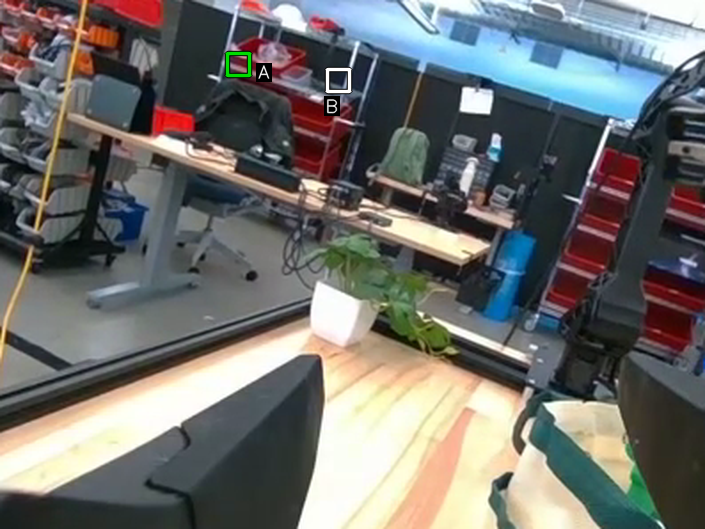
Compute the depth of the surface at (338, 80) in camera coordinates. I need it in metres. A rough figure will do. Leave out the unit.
4.4
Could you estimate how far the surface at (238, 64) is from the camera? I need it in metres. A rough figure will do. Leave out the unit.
4.4
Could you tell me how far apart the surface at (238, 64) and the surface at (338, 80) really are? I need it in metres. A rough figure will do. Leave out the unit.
0.7
